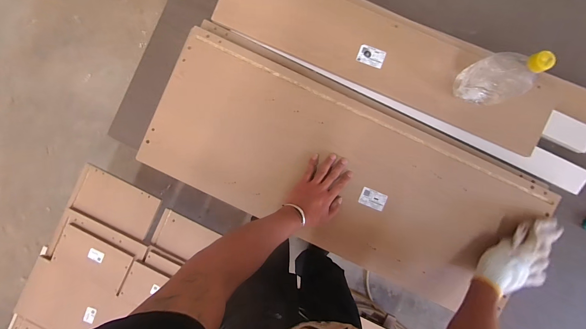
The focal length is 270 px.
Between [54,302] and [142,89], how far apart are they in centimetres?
92.3

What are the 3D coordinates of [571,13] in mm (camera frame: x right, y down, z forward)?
(620, -335, 604)

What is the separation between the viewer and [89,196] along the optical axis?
106.6 centimetres

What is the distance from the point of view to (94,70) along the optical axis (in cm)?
131.7

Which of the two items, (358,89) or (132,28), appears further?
(132,28)

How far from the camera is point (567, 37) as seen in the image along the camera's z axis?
0.628 m

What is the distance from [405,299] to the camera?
1.315 meters

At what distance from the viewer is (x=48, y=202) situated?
1.325m

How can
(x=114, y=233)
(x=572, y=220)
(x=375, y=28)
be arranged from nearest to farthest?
(x=375, y=28) → (x=572, y=220) → (x=114, y=233)

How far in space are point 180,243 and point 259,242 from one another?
0.745 metres

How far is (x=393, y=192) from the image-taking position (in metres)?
0.644

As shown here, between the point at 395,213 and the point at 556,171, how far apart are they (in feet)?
1.326

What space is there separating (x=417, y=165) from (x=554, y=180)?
13.96 inches

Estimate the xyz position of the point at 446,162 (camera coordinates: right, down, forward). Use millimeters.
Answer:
(352, -6, 622)

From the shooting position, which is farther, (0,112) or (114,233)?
(0,112)

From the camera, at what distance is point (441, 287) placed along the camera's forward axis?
0.626m

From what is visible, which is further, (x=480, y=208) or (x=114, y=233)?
(x=114, y=233)

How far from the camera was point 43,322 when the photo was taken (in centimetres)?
102.2

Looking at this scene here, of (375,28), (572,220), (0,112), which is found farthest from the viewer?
(0,112)

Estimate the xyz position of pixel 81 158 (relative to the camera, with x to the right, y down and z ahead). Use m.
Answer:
(-1.055, -0.028, 1.355)

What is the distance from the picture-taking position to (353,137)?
0.638 metres

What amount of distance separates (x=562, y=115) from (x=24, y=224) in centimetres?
209.8

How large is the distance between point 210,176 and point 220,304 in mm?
345
